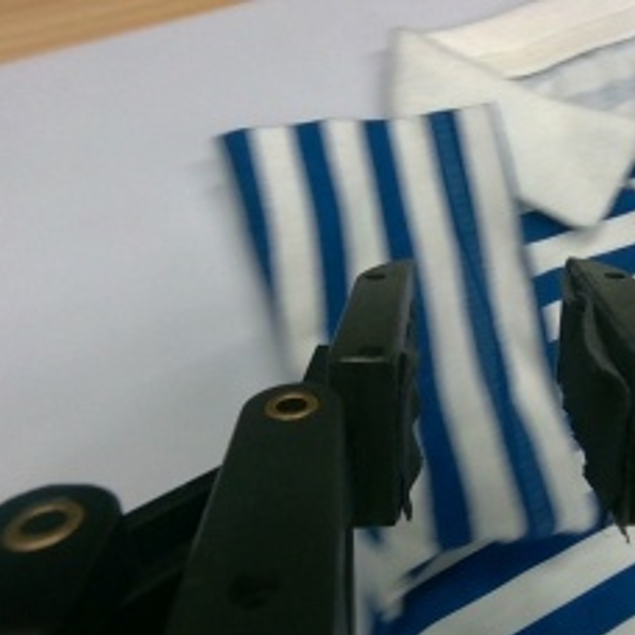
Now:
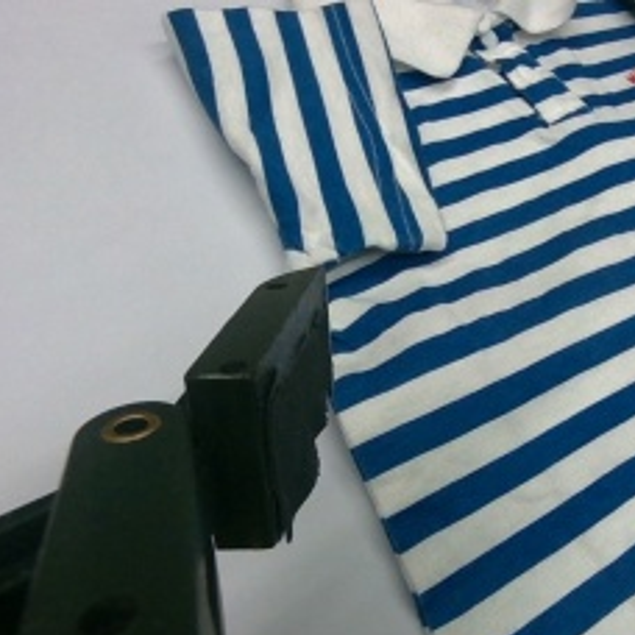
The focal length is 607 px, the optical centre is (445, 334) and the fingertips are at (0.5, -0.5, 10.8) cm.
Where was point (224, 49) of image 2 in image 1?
[291, 174]
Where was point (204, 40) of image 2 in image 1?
[266, 163]
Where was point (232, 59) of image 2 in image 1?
[300, 188]
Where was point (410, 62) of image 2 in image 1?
[542, 201]
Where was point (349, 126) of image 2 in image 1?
[451, 305]
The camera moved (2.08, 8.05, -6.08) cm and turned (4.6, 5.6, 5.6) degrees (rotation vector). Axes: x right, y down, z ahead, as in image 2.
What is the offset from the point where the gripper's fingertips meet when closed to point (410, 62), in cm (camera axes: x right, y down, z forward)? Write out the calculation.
Same point in image 1: (542, 201)
Lens distortion: small
Without the rotation = (542, 201) rotated by (-4.6, -5.6, -5.6) degrees = (470, 247)
Parallax in y = 247 - 62 = 185 px
Pixels from centre = 247 - 334 = -87 px
Depth = (focal length * move down - pixels from centre * move ahead) / parallax = (607 * 8.05 - (-87) * (-6.08)) / 185 = (4886.35 - 528.96) / 185 = 4357.39 / 185 = 23.6 cm
Right of the camera = (x - centre x) * depth / focal length = (410 - 445) * 23.6 / 607 = -1.4 cm
Down from the camera = (y - centre y) * depth / focal length = (62 - 334) * 23.6 / 607 = -10.6 cm
Offset = (right, down, depth) - fingertips = (-1.4, -10.6, 23.6) - (0.5, -0.5, 10.8) = (-1.9, -10.1, 12.8) cm
Between the fingers? no
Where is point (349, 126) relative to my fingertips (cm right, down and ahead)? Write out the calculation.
Same point in image 1: (451, 305)
Lens distortion: small
Without the rotation = (451, 305) rotated by (-4.6, -5.6, -5.6) degrees = (391, 356)
Parallax in y = 356 - 126 = 230 px
Pixels from centre = 356 - 334 = 22 px
Depth = (focal length * move down - pixels from centre * move ahead) / parallax = (607 * 8.05 - 22 * (-6.08)) / 230 = (4886.35 - (-133.76)) / 230 = 5020.11 / 230 = 21.8 cm
Right of the camera = (x - centre x) * depth / focal length = (349 - 445) * 21.8 / 607 = -3.4 cm
Down from the camera = (y - centre y) * depth / focal length = (126 - 334) * 21.8 / 607 = -7.5 cm
Offset = (right, down, depth) - fingertips = (-3.4, -7.5, 21.8) - (0.5, -0.5, 10.8) = (-3.9, -7.0, 11.0) cm
Between the fingers? no
